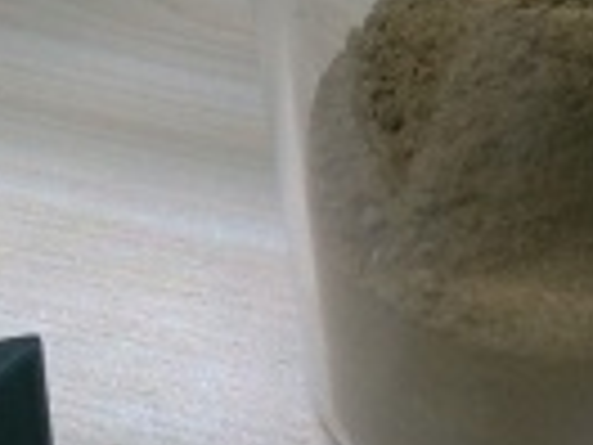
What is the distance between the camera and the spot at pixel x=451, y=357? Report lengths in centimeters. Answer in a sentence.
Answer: Along the camera's viewing axis, the spot at pixel x=451, y=357 is 12.1 centimeters out.
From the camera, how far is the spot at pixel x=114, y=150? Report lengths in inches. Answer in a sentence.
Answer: The camera sees the spot at pixel x=114, y=150 at a depth of 9.0 inches.
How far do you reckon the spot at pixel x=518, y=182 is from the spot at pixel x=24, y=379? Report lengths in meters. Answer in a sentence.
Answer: The segment joining the spot at pixel x=518, y=182 and the spot at pixel x=24, y=379 has a length of 0.050 meters.
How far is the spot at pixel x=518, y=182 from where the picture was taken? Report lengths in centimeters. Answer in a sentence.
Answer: Along the camera's viewing axis, the spot at pixel x=518, y=182 is 9.7 centimeters out.
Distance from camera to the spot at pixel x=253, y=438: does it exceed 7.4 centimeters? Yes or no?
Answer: yes
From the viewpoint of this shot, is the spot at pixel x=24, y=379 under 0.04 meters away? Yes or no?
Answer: no
